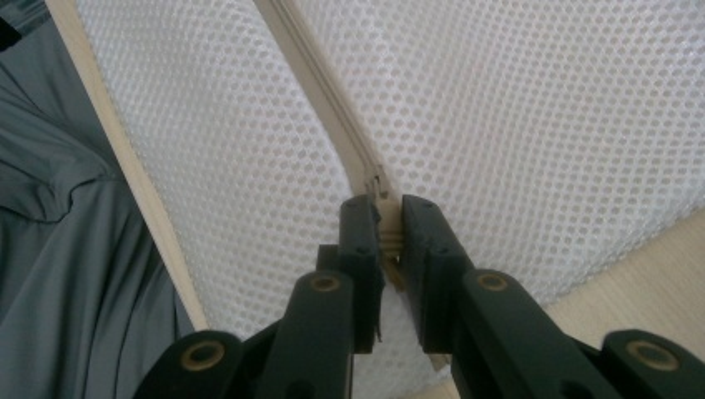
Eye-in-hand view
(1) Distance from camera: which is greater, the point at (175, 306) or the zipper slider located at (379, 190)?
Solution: point at (175, 306)
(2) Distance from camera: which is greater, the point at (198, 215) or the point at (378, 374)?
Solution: point at (198, 215)
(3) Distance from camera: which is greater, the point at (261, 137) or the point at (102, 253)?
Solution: point at (102, 253)
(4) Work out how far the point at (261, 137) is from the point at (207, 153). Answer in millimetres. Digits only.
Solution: 26
